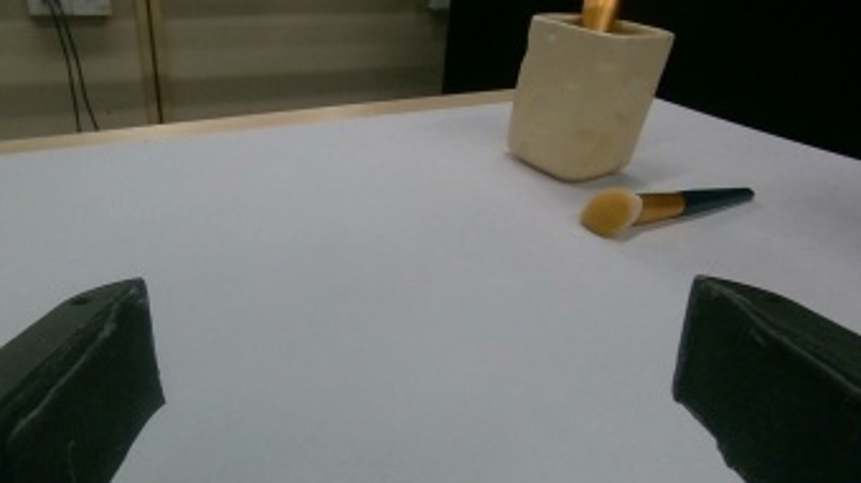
If this photo were rotated 90 degrees counterclockwise, would the cream ceramic cup end up nearer the top or bottom?
Answer:
Top.
Hooking the cream ceramic cup and towing it rightward across the picture would take it which way, toward the centre or away from the centre?
Answer:
Away from the centre.
